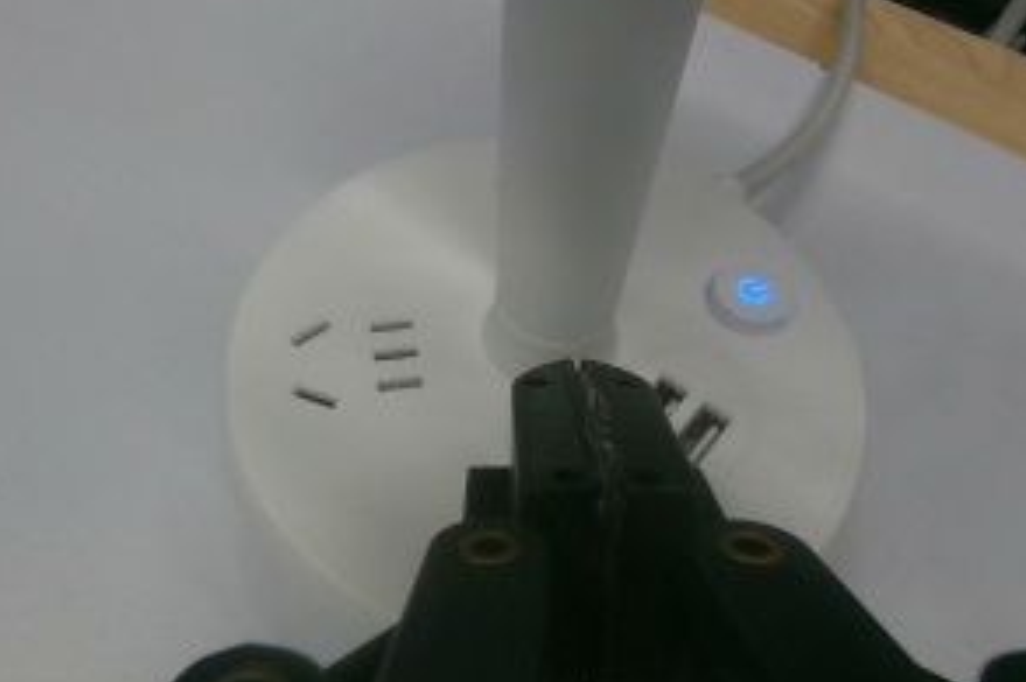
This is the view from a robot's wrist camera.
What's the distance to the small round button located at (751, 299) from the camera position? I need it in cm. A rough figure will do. Roughly 14 cm.
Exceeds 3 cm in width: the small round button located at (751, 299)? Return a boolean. False
